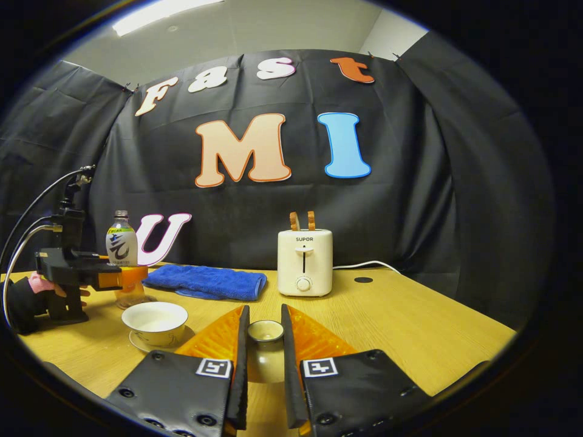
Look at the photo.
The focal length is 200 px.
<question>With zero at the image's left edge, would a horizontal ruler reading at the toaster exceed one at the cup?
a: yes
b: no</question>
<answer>a</answer>
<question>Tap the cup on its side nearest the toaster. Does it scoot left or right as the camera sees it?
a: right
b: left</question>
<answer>b</answer>
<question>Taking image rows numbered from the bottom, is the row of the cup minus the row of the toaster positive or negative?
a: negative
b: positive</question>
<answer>a</answer>
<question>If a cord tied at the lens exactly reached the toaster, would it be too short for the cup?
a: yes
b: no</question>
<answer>b</answer>
